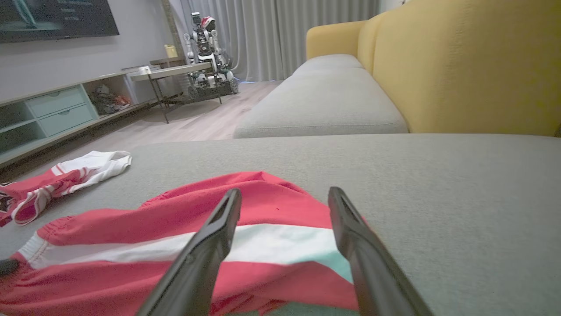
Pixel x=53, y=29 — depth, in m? It's 1.707 metres away.
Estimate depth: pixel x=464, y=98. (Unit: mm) It's 464 millimetres away.
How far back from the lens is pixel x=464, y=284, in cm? The depth is 17.1 centimetres.
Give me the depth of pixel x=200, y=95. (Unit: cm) That's 264.4 centimetres.
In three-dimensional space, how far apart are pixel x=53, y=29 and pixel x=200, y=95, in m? approx 1.363 metres
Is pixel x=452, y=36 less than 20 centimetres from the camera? no
